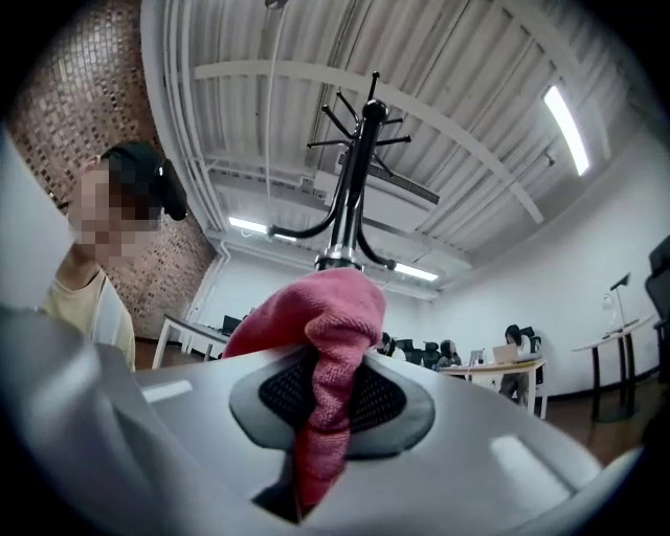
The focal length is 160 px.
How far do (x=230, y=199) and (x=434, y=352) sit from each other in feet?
15.002

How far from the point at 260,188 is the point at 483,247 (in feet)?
14.114

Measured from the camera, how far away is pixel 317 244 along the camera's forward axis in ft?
11.636

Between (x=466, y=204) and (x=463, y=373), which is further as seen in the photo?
(x=466, y=204)

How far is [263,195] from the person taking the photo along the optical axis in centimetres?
217.8

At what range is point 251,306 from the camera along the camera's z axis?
10.231 feet

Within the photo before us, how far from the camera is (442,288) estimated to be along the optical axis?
3.483 metres

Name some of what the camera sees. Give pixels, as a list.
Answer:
- cloth [330, 314]

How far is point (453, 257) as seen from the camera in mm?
2678

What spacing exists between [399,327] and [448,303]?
1.344 m

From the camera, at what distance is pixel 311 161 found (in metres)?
1.892

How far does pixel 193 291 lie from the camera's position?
8.712 feet

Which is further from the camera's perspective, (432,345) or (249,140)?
(432,345)

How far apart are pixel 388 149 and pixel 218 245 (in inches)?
149.30

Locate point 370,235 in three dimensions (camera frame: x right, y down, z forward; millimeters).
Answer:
(651, -555, 2995)

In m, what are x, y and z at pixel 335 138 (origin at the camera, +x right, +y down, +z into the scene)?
(-0.010, -1.490, 1.599)

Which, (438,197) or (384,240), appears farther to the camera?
(384,240)

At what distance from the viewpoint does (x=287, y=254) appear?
10.312 feet
